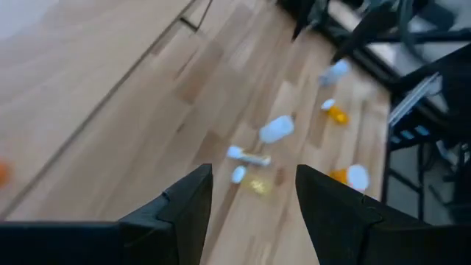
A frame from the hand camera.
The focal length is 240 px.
| the white bottle located at (x=280, y=127)/the white cap located at (x=357, y=172) closer to jaws | the white bottle |
